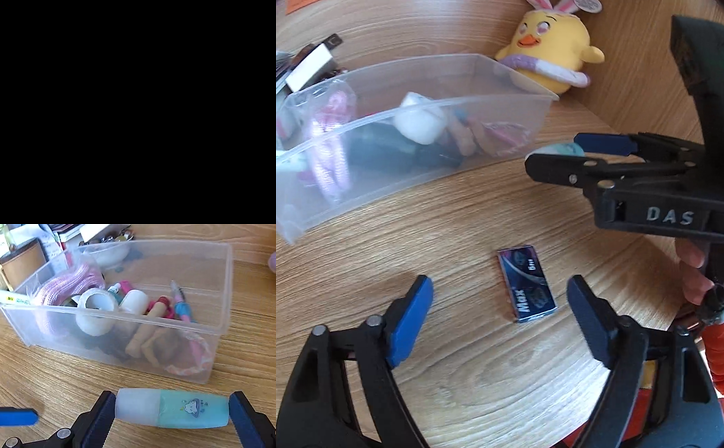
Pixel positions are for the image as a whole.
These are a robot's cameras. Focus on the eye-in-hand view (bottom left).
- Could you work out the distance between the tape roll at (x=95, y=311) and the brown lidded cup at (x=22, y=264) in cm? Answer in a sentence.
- A string stretched from the tape roll at (x=95, y=311) to the brown lidded cup at (x=22, y=264) would measure 26.3 cm.
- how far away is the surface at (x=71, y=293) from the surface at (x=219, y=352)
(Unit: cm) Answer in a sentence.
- In the real scene, the surface at (x=219, y=352) and the surface at (x=71, y=293) are separated by 18.3 cm, point to point.
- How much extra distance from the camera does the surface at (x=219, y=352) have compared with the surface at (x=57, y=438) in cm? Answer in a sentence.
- Along the viewing axis, the surface at (x=219, y=352) lies beyond the surface at (x=57, y=438) by 11.0 cm.
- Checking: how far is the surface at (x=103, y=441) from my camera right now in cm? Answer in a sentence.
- Seen from the camera, the surface at (x=103, y=441) lies at a depth of 9.1 cm.
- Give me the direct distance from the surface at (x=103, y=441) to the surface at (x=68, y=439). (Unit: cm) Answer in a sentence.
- Taking depth into account, the surface at (x=103, y=441) and the surface at (x=68, y=439) are 2.4 cm apart.
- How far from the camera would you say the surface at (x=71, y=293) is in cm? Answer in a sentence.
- The surface at (x=71, y=293) has a depth from the camera of 22.5 cm.
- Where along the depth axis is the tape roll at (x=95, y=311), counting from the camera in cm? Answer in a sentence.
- Along the camera's viewing axis, the tape roll at (x=95, y=311) is 14.3 cm out.
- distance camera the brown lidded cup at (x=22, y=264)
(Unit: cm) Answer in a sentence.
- The camera depth at the brown lidded cup at (x=22, y=264) is 29.1 cm.
